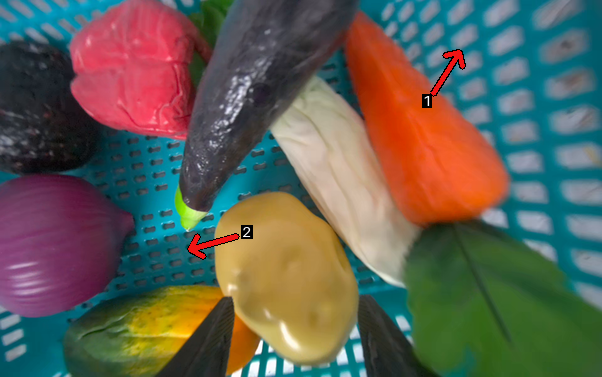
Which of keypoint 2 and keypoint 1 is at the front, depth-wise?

keypoint 1

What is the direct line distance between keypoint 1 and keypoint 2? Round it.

8 in

